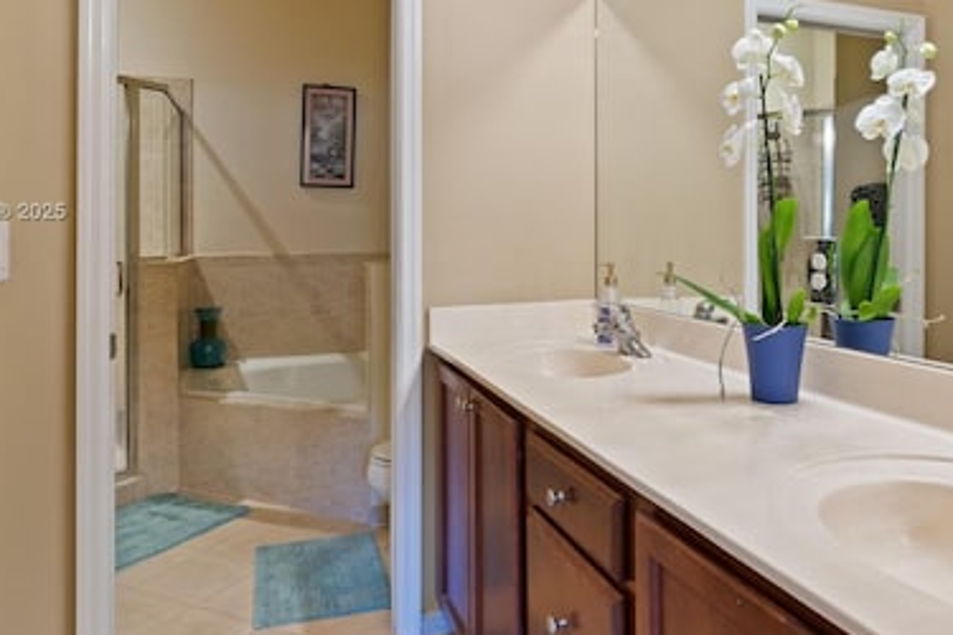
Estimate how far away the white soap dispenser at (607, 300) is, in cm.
201.5
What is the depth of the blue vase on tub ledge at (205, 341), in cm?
330.1
